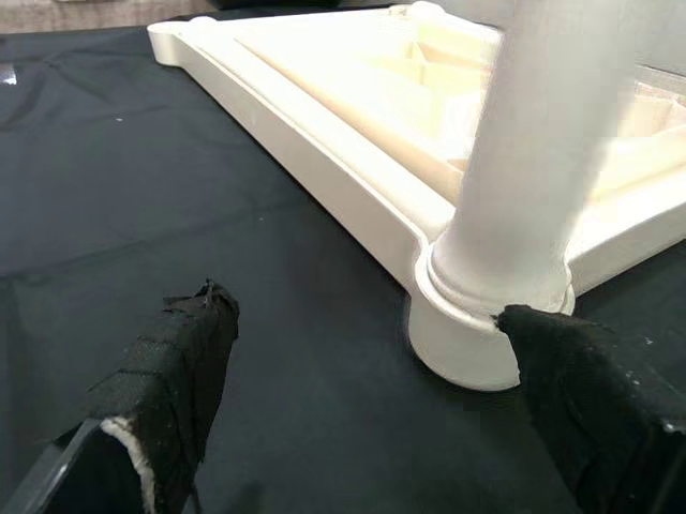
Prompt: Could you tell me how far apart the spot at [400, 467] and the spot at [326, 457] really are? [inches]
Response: roughly 0.9 in

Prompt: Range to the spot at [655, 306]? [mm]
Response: roughly 202 mm

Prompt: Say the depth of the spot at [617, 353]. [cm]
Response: roughly 7.0 cm

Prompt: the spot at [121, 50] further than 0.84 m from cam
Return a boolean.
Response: false

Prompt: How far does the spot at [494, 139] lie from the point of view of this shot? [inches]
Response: roughly 4.5 in

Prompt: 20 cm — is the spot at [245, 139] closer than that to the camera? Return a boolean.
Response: false

